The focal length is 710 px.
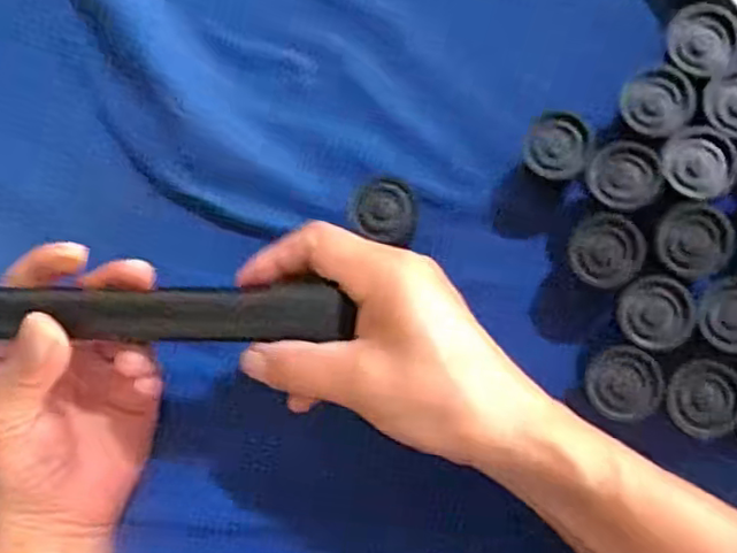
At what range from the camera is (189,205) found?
421mm

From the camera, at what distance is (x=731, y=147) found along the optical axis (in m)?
0.330

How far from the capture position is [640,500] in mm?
280

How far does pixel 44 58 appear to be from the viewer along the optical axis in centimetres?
44.0

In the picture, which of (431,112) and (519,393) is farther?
(431,112)

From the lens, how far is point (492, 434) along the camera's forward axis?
0.919 ft

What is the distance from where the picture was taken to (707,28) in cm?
34.4

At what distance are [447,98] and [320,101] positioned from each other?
74 millimetres

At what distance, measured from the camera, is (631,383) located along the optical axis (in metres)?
0.322

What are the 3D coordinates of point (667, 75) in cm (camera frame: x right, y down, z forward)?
(14.8, -9.8, 34.5)

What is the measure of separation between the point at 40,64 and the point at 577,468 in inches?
14.82

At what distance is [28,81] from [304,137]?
166 mm

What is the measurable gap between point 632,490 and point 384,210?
0.179 metres

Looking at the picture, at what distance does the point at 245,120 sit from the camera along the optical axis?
422mm

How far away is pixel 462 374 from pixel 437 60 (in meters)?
0.206

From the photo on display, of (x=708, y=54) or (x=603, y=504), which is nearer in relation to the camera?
(x=603, y=504)

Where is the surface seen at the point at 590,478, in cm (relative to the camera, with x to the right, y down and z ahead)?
(9.2, 8.3, 27.9)

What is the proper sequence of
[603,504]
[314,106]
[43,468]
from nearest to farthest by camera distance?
[603,504] → [43,468] → [314,106]

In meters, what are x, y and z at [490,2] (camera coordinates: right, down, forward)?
(0.071, -0.155, 0.412)

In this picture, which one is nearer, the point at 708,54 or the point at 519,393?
the point at 519,393

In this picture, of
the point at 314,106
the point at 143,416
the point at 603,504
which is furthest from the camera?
the point at 314,106

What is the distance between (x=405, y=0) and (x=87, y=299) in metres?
0.242

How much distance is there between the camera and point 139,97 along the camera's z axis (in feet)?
1.407
